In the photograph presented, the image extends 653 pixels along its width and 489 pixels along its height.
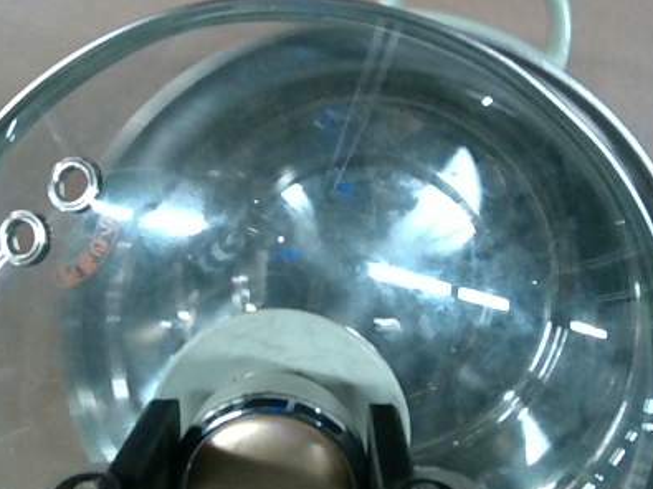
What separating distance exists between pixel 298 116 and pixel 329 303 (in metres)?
0.06

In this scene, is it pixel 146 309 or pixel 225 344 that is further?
pixel 146 309

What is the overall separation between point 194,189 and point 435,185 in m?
0.07

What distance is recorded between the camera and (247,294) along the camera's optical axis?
192mm

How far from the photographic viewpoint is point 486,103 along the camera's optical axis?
17.9 centimetres

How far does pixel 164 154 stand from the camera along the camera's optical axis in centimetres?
18.5

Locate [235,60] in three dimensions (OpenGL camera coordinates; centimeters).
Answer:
(-2.6, 5.3, -18.1)

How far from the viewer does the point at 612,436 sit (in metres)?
0.19

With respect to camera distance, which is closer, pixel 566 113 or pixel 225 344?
pixel 225 344

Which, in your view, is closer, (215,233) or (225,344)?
(225,344)

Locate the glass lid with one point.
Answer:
(309, 293)

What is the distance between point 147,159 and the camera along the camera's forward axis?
0.606 feet

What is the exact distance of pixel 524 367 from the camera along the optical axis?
196 millimetres

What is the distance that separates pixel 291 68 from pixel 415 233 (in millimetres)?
61

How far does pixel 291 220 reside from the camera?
0.19 metres

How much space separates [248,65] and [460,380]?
0.374ft

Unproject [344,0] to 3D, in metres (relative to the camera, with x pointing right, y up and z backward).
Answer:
(0.005, 0.067, -0.174)

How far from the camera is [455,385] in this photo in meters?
0.20
